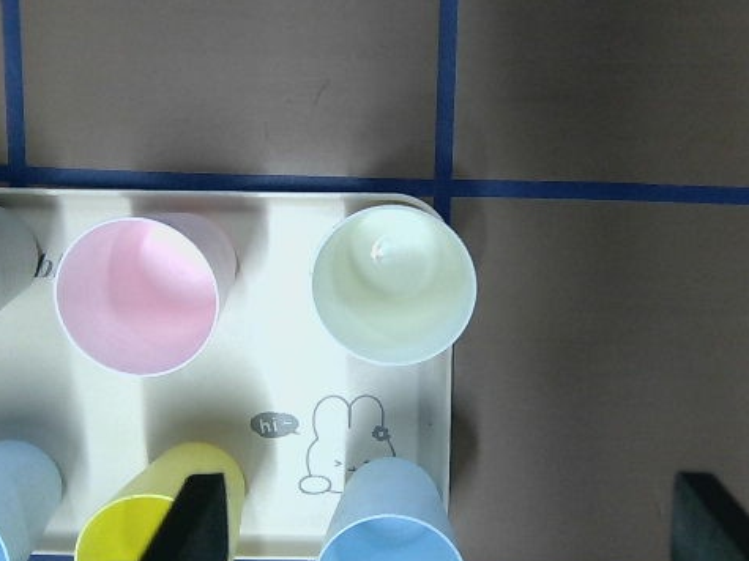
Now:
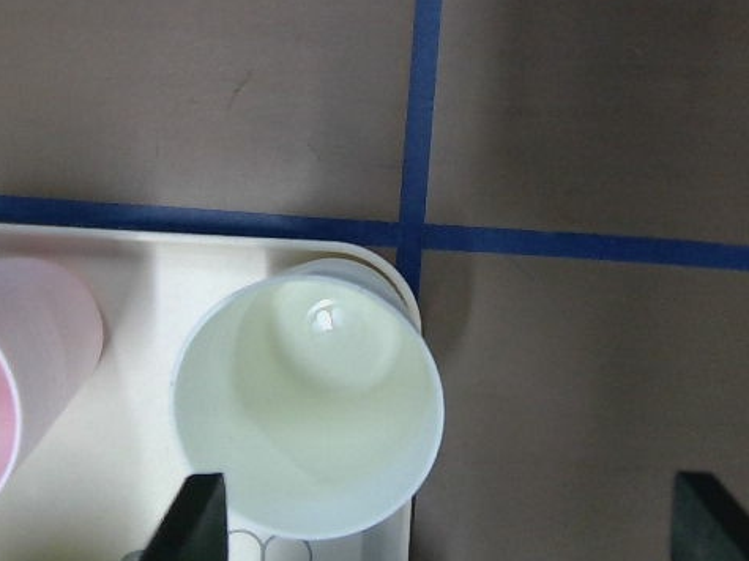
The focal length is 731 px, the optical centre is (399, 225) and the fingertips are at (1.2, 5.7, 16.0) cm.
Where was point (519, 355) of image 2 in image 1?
[521, 267]
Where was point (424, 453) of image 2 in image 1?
[462, 317]
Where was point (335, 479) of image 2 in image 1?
[404, 341]
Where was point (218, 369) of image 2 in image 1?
[328, 275]
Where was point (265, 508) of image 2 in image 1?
[363, 351]
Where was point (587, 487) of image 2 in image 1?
[572, 357]
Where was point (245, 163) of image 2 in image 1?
[327, 142]
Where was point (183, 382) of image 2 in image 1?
[315, 278]
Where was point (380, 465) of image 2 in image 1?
[433, 331]
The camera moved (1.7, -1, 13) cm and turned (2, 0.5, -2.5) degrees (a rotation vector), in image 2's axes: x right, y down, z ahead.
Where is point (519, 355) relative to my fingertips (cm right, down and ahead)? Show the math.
Match in image 1: (521, 267)
Lens distortion: small
Corrected for the turn = (521, 267) rotated by (-2, -0.5, 2.5) degrees = (512, 298)
Parallax in y = 298 - 355 = -57 px
Pixels from centre = 298 - 225 = 73 px
Depth = (focal length * move down - pixels from centre * move ahead) / parallax = (731 * (-1) - 73 * 13) / (-57) = (-731 - 949) / (-57) = -1680 / (-57) = 29.5 cm
Right of the camera = (x - centre x) * depth / focal length = (519 - 399) * 29.5 / 731 = 4.8 cm
Down from the camera = (y - centre y) * depth / focal length = (355 - 225) * 29.5 / 731 = 5.2 cm
Offset = (right, down, depth) - fingertips = (4.8, 5.2, 29.5) - (1.2, 5.7, 16.0) = (3.6, -0.5, 13.5) cm
Between the fingers? no
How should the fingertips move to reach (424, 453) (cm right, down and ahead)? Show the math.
Match in image 1: (462, 317)
Lens distortion: small
Corrected for the turn = (462, 317) rotated by (-2, -0.5, 2.5) degrees = (451, 346)
Parallax in y = 346 - 453 = -107 px
Pixels from centre = 346 - 225 = 121 px
Depth = (focal length * move down - pixels from centre * move ahead) / parallax = (731 * (-1) - 121 * 13) / (-107) = (-731 - 1573) / (-107) = -2304 / (-107) = 21.5 cm
Right of the camera = (x - centre x) * depth / focal length = (424 - 399) * 21.5 / 731 = 0.7 cm
Down from the camera = (y - centre y) * depth / focal length = (453 - 225) * 21.5 / 731 = 6.7 cm
Offset = (right, down, depth) - fingertips = (0.7, 6.7, 21.5) - (1.2, 5.7, 16.0) = (-0.5, 1.0, 5.5) cm
Between the fingers? no
